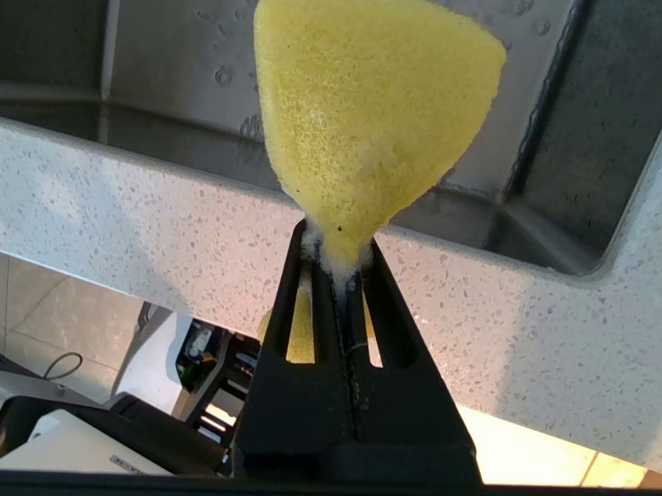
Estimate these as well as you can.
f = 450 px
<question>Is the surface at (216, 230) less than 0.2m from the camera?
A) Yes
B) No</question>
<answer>B)</answer>
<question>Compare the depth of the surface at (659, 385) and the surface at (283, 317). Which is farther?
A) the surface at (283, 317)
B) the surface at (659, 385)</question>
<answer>B)</answer>
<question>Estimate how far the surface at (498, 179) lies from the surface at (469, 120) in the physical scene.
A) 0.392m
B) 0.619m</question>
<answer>A)</answer>
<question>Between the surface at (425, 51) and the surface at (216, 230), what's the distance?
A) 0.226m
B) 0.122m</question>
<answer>A)</answer>
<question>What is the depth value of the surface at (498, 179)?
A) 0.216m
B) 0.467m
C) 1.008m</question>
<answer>B)</answer>
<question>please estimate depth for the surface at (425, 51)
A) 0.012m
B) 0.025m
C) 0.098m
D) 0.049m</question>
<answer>C)</answer>
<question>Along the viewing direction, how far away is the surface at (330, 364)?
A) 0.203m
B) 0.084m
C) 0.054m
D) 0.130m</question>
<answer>B)</answer>
